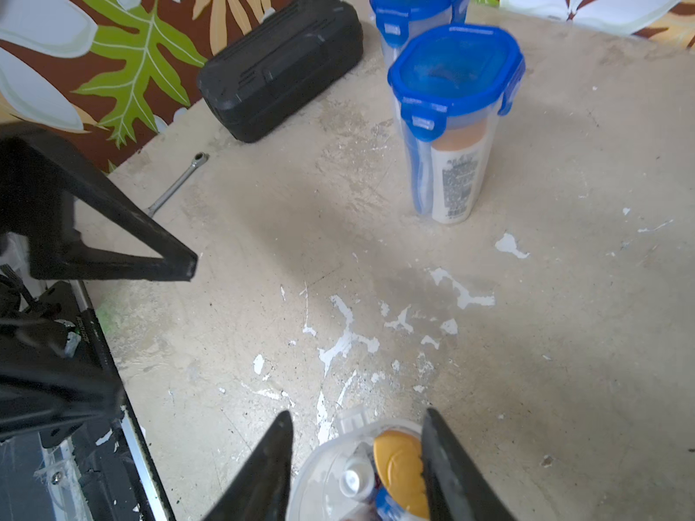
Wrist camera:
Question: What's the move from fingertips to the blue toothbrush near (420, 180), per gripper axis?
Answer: Right by 0.059 metres; up by 0.028 metres; forward by 0.211 metres

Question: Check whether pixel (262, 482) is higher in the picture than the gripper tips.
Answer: No

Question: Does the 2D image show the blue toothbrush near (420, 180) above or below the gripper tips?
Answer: Above

